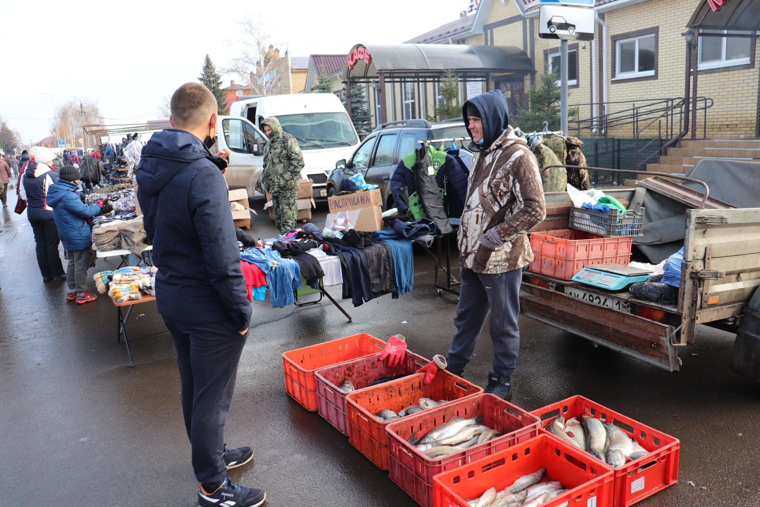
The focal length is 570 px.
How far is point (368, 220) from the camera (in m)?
6.19
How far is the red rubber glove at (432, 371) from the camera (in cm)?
402.7
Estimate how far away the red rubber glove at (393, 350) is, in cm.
437.9
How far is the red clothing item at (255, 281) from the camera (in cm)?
534.8
